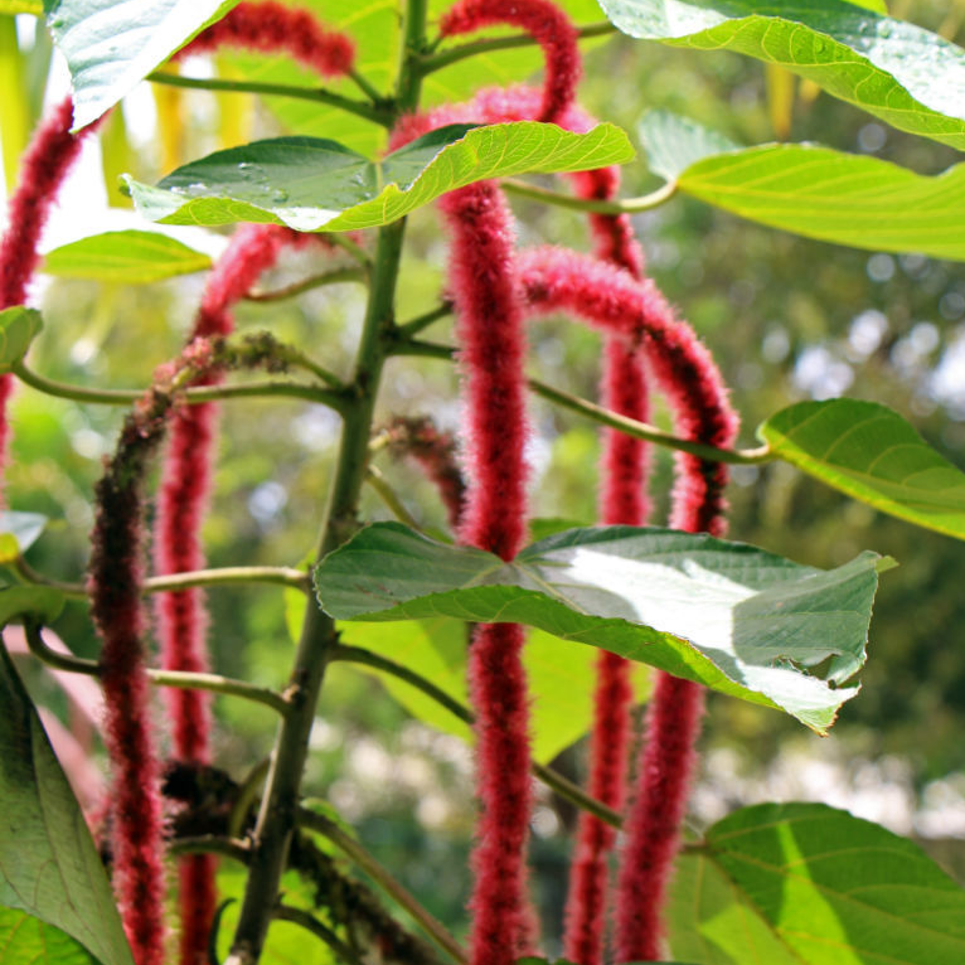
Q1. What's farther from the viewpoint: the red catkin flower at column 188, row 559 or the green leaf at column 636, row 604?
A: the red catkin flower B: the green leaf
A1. A

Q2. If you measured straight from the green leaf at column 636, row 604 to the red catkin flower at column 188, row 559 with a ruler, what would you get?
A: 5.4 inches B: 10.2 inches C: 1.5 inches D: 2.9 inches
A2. B

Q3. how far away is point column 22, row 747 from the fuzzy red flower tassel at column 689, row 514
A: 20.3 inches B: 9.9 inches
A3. B

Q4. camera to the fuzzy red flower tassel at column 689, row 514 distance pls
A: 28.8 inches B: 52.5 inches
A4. A

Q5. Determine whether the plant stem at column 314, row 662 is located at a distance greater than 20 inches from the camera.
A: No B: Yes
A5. B

